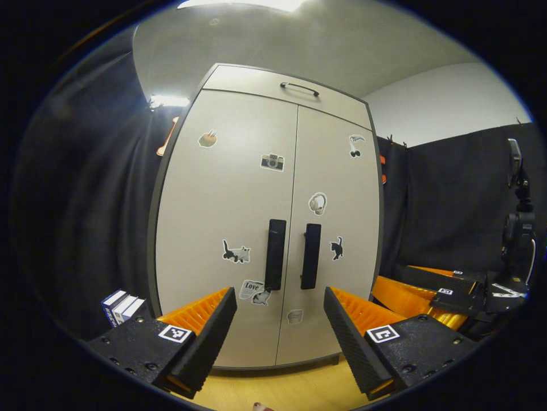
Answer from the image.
Question: Q: distance between the black cat @ (337, 248) and the dark vertical handle @ (275, 254)? [centimetres] Leave out the unit.
Answer: 15.2

Question: what is distance between pixel (366, 97) and the shoe cabinet @ (264, 222)
[centimetres] Leave out the unit.
Answer: 222.0

Question: closer one? the black cat @ (337, 248) / pixel (183, 332)
Answer: pixel (183, 332)

Question: i need the depth for the shoe cabinet @ (264, 222)
[centimetres] Leave out the unit.
Answer: 33.8

